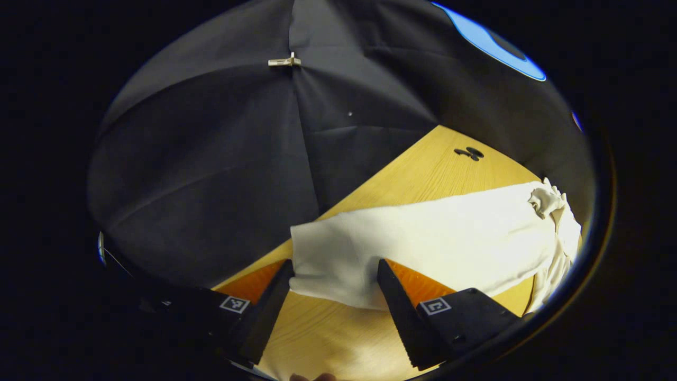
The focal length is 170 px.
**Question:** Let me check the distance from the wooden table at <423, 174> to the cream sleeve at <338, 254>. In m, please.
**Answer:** approximately 0.213 meters

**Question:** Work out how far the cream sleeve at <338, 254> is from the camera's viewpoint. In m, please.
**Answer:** approximately 0.161 meters

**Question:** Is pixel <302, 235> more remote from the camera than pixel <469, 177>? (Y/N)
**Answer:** N

